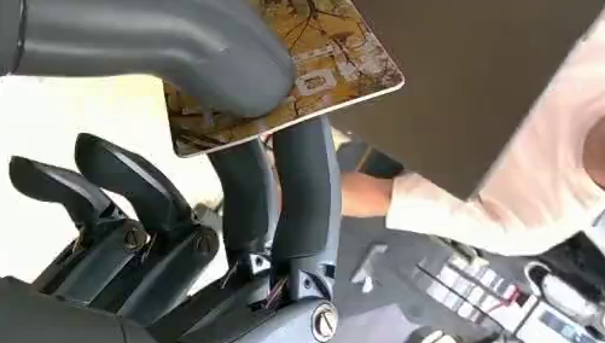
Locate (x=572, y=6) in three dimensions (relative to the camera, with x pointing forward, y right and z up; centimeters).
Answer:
(36.2, 18.0, 10.9)

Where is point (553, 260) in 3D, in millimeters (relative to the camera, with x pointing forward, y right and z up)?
(1937, 932, -332)

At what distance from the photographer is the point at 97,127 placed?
38.7 centimetres

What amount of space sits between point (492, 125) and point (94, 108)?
281 millimetres

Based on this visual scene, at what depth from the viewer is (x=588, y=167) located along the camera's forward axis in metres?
0.834

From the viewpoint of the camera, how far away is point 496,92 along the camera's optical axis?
14.78 inches

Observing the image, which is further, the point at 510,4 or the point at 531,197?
the point at 531,197

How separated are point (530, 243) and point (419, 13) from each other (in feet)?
2.085

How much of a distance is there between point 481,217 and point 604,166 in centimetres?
20.9

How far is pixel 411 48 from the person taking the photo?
1.426 feet

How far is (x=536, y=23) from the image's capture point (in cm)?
37.4

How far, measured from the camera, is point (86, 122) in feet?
1.235

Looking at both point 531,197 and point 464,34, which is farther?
point 531,197

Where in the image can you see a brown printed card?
[307, 54]

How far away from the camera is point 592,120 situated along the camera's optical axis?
0.852 meters

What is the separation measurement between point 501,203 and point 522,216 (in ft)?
0.134

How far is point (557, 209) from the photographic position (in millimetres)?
886

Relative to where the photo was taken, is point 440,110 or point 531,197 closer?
point 440,110
